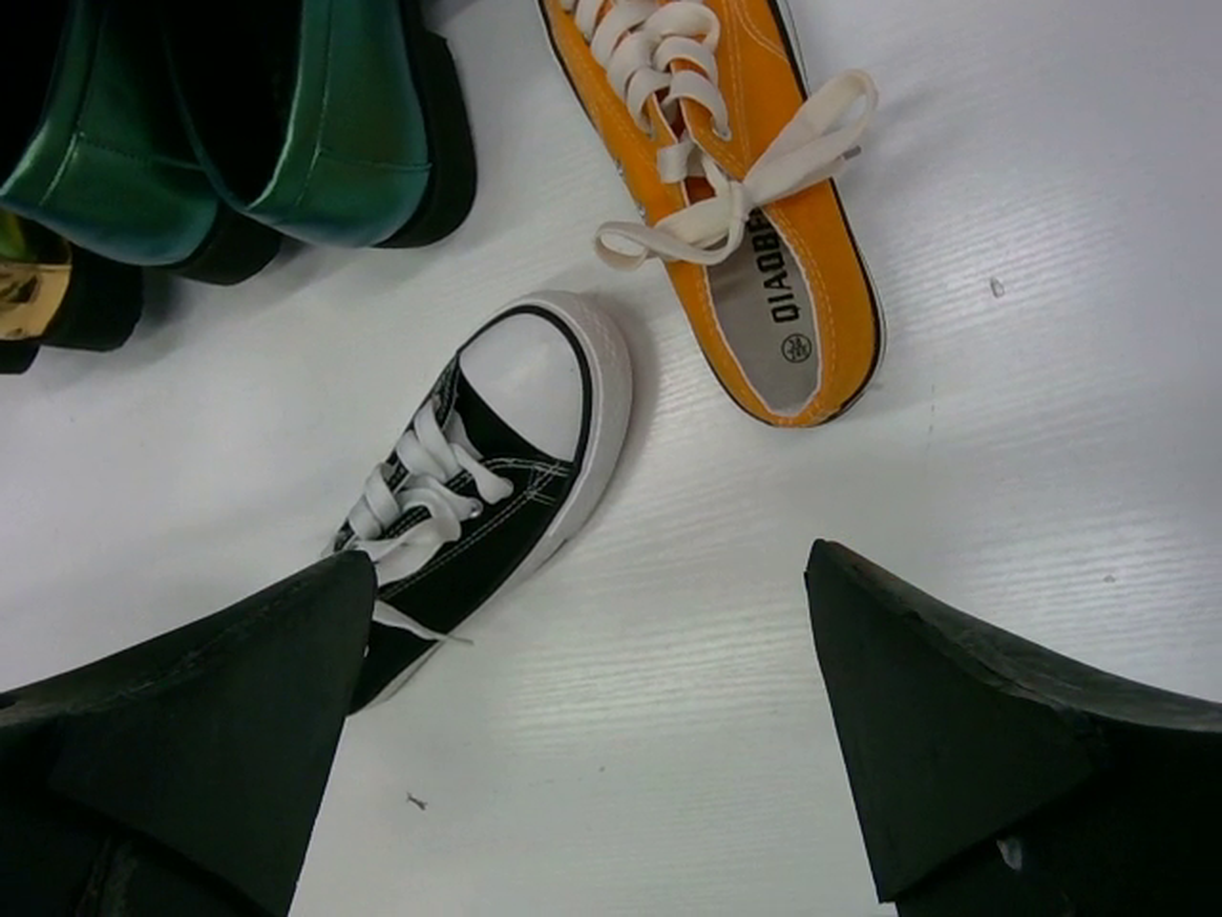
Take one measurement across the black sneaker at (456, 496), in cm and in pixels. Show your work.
True size: about 8.2 cm
Endpoints: (392, 451), (545, 559)
Size in the image = sqrt((545 - 392)^2 + (559 - 451)^2) = 187 px
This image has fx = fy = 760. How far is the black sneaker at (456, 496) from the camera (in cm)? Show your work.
Distance = focal length * true size / size in the image = 760 * 8.2 / 187 = 33.3 cm
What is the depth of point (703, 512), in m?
0.33
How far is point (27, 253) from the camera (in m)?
0.35
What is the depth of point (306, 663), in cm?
11.6
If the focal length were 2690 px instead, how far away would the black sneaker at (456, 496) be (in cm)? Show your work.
Distance = focal length * true size / size in the image = 2690 * 8.2 / 187 = 118.0 cm
